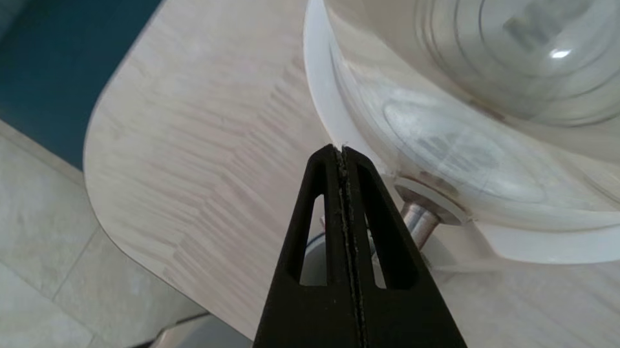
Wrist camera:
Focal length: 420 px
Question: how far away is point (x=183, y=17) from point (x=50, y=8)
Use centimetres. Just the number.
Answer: 61.8

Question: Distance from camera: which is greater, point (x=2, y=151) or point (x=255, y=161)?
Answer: point (x=2, y=151)

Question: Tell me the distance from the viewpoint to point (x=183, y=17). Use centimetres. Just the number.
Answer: 49.7

